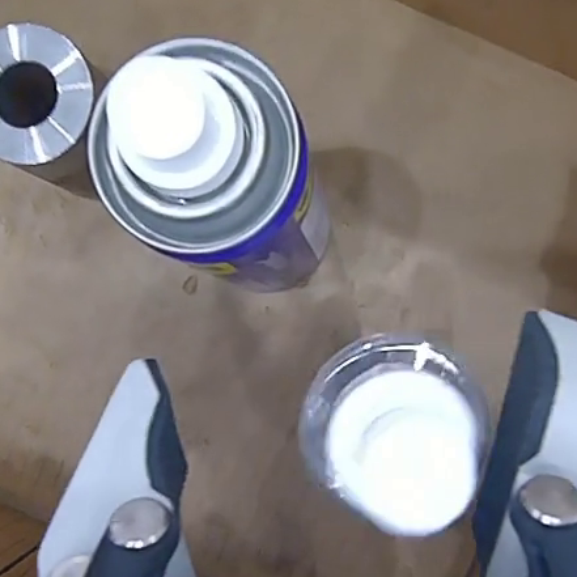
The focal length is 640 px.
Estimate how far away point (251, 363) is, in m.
0.227
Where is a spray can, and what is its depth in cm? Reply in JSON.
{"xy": [199, 138], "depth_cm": 11.0}
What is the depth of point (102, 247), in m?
0.225
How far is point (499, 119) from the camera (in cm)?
22.2
